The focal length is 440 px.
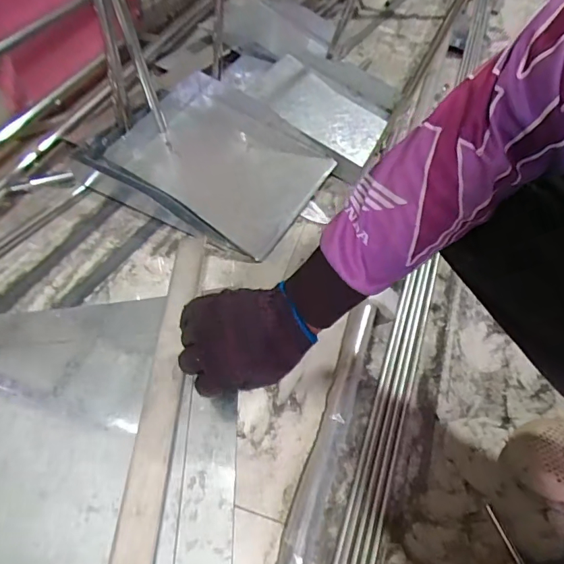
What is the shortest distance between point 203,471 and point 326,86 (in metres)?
0.848

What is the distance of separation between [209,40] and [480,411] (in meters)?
1.054

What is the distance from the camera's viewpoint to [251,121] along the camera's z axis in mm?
823

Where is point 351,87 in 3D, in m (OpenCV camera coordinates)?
(0.154, -0.433, 0.979)

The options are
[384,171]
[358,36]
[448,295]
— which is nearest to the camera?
[384,171]

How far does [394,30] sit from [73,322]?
1267 mm

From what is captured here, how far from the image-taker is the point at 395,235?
0.356m

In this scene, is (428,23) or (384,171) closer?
(384,171)

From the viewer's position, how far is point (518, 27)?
141.6 centimetres

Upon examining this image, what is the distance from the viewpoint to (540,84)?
0.864 ft

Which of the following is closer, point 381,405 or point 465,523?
point 465,523

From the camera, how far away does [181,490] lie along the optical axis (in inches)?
15.88

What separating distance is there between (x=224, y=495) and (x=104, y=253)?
44.0cm

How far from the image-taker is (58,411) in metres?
0.479

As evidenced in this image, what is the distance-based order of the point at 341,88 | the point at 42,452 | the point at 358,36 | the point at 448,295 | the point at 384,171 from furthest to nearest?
the point at 358,36 → the point at 341,88 → the point at 448,295 → the point at 42,452 → the point at 384,171

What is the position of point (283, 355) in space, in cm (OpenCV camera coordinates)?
(0.2, 6.9, 41.0)

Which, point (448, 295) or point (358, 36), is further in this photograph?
point (358, 36)

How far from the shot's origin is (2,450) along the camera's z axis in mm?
459

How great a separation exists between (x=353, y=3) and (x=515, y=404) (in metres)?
1.340

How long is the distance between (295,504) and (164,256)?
1.337 ft

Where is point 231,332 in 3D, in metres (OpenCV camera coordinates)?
(-0.046, 0.046, 0.401)

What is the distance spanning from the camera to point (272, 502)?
1.599 feet

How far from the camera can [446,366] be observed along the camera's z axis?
0.610 meters
